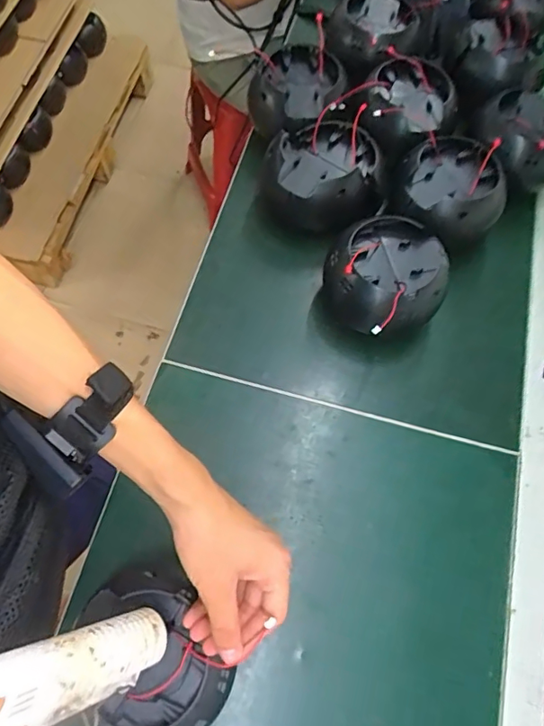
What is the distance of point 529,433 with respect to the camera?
1.774 ft

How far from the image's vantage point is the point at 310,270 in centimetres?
61.3

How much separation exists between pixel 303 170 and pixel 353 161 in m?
0.061

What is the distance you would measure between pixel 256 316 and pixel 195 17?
727 mm

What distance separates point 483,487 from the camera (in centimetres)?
52.3

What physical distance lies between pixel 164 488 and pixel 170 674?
6.18 inches

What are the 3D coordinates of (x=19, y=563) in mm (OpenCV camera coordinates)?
(-173, 137, 347)

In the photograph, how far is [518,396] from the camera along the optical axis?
1.824 ft

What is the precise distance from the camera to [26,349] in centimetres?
30.1

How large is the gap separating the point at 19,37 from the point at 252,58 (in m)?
0.725

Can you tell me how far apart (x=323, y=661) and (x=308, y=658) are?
0.013 m

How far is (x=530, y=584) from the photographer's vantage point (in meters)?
0.484

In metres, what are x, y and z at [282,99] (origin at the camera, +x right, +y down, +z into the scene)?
(0.013, -0.329, 0.635)

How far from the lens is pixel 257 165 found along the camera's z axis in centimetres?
70.1

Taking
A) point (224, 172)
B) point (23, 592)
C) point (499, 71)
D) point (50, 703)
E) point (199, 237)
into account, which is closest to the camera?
point (50, 703)

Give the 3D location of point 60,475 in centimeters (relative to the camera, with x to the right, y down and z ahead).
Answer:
(-14.3, 7.6, 34.3)

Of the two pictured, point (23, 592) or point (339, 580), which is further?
point (339, 580)

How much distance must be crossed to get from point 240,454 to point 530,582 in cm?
30.6

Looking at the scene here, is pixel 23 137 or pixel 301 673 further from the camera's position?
pixel 23 137

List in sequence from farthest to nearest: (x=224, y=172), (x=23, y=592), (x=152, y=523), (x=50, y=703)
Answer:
(x=224, y=172)
(x=152, y=523)
(x=23, y=592)
(x=50, y=703)

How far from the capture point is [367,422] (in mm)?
544

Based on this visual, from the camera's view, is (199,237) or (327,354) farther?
(199,237)

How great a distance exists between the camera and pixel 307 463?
1.717 feet
